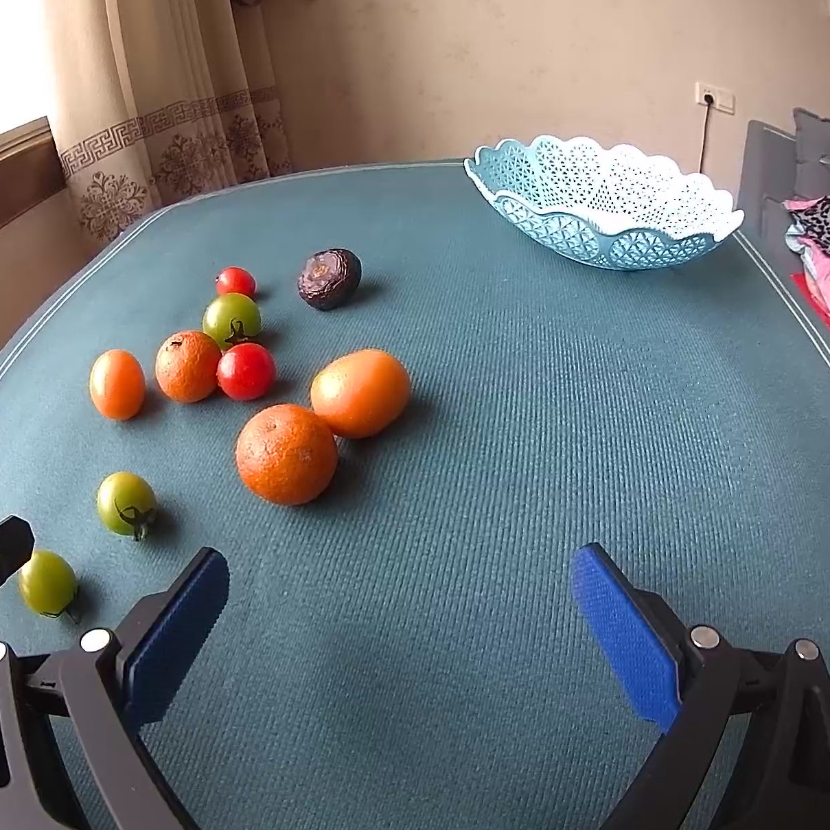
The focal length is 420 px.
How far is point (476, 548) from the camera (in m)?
0.145
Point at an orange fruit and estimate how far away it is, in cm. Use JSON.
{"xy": [286, 454], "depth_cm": 14.6}
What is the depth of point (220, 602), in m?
0.102
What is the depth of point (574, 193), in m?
0.323
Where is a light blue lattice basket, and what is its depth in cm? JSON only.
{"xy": [610, 209], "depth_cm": 31.3}
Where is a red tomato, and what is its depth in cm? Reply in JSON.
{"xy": [244, 373], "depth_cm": 19.4}
